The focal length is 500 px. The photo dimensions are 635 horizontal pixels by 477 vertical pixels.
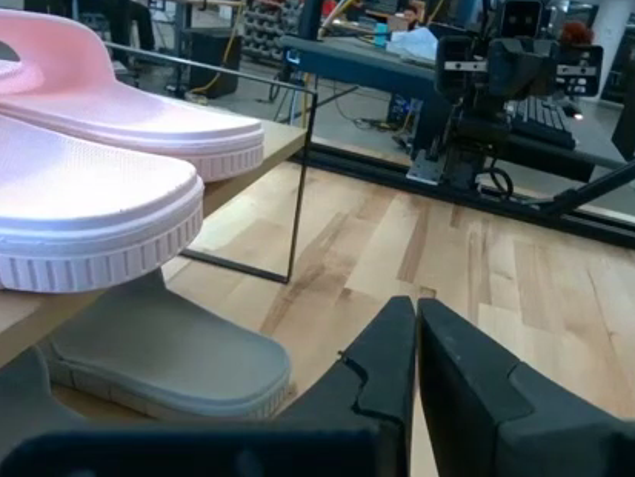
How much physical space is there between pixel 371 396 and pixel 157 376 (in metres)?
0.29

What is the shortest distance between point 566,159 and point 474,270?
1.634 feet

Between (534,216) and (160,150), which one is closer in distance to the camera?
(160,150)

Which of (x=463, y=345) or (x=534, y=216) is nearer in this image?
(x=463, y=345)

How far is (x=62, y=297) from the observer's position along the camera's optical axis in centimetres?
17.5

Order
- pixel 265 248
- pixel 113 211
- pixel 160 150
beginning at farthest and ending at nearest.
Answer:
1. pixel 265 248
2. pixel 160 150
3. pixel 113 211

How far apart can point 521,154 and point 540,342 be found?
56.4 centimetres

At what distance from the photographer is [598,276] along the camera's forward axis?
22.58 inches

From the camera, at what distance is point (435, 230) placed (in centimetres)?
61.9

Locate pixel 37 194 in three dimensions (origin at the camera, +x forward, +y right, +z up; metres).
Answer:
(0.176, -0.093, 0.015)

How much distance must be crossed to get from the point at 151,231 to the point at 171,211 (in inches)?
0.41

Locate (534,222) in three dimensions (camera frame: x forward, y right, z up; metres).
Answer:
(0.697, 0.316, 0.023)

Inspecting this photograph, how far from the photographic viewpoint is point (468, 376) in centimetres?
6.8

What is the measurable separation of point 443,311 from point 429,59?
113.0 centimetres

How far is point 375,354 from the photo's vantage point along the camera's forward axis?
0.08m

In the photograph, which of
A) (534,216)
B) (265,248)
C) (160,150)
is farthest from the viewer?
(534,216)

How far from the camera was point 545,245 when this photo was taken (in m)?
0.63

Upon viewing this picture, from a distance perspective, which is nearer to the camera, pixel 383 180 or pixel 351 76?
pixel 383 180

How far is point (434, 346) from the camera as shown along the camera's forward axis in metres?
0.08

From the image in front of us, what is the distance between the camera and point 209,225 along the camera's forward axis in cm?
54.6

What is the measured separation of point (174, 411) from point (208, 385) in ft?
0.08

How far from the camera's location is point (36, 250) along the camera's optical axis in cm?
16.2

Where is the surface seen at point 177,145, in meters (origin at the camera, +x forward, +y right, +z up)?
(0.249, -0.067, 0.045)
